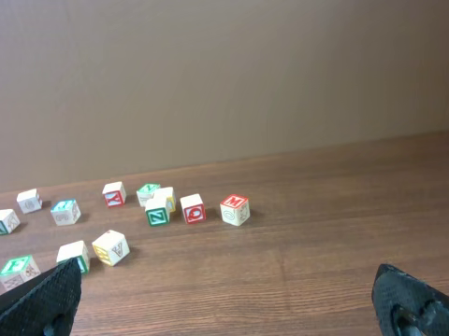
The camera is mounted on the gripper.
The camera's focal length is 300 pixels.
Prompt: Where would you grab the animal cube at (110,245), its left or right side, to pull it out toward the nearest side edge of the image?
Response: Left

Prompt: If a robot asked for the leftmost of the animal cube at (110,245) and the bee-and-Y cube at (21,269) picked the animal cube at (110,245), did it make a mistake?
Response: Yes

Prompt: To set a sponge in the same half of the image as the bee-and-Y cube at (21,269), should the robot put it in the left or right half?
Response: Left

